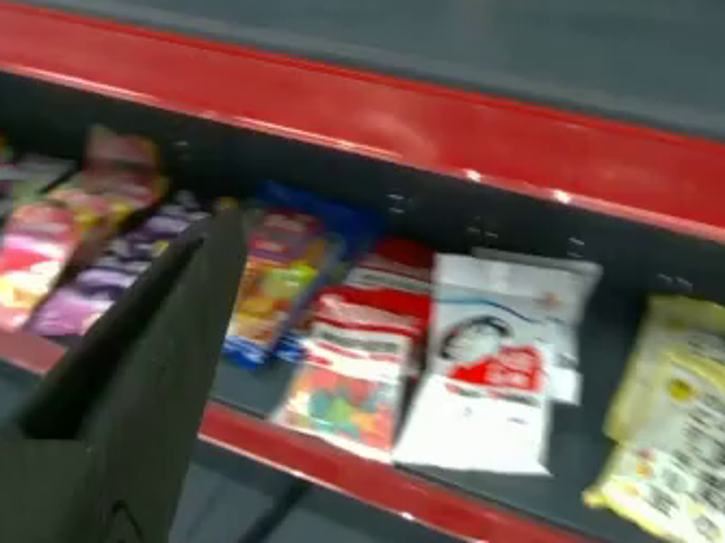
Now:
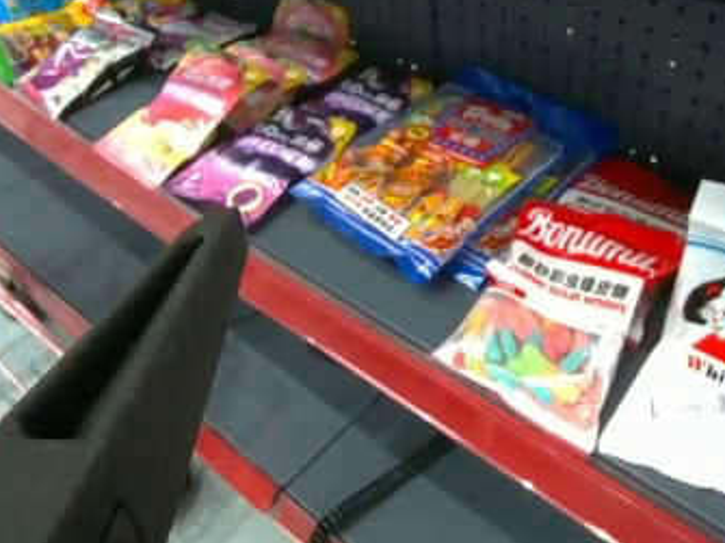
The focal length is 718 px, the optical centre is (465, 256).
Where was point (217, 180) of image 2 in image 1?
[72, 314]
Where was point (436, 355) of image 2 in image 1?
[271, 419]
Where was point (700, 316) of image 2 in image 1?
[447, 354]
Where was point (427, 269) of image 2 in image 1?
[256, 356]
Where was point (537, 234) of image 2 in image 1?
[331, 314]
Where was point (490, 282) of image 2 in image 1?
[303, 357]
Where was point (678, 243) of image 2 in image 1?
[429, 303]
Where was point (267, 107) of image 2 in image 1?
[100, 240]
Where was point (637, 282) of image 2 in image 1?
[402, 338]
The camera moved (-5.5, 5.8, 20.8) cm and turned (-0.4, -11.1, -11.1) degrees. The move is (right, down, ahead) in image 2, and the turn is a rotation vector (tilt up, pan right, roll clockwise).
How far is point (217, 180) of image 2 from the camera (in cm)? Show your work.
Match in image 1: (72, 314)
Lens distortion: small
Corrected for the turn = (72, 314) rotated by (0.4, 11.1, 11.1) degrees = (234, 247)
Parallax in y = 247 - 180 = 67 px
Pixels from centre = 247 - 256 = -9 px
Depth = (focal length * move down - pixels from centre * move ahead) / parallax = (718 * 5.8 - (-9) * 20.8) / 67 = (4164.4 - (-187.2)) / 67 = 4351.6 / 67 = 64.9 cm
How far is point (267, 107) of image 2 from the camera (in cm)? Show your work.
Match in image 1: (100, 240)
Lens distortion: small
Corrected for the turn = (100, 240) rotated by (0.4, 11.1, 11.1) degrees = (270, 184)
Parallax in y = 184 - 107 = 77 px
Pixels from centre = 184 - 256 = -72 px
Depth = (focal length * move down - pixels from centre * move ahead) / parallax = (718 * 5.8 - (-72) * 20.8) / 77 = (4164.4 - (-1497.6)) / 77 = 5662 / 77 = 73.5 cm
